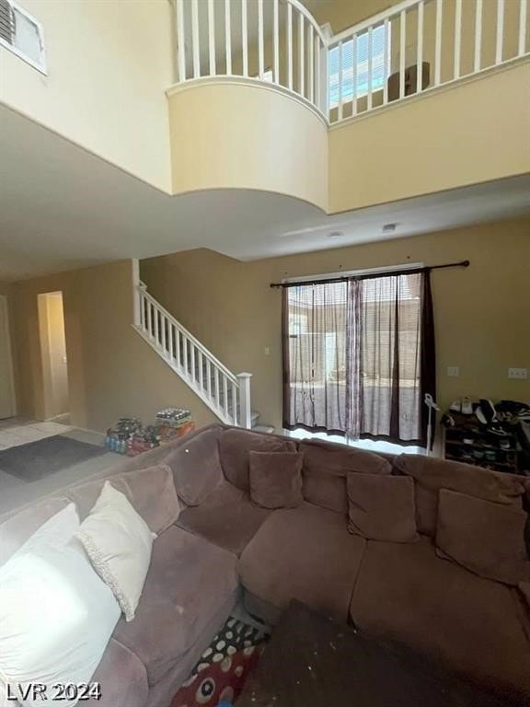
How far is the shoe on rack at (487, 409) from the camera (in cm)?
296.6
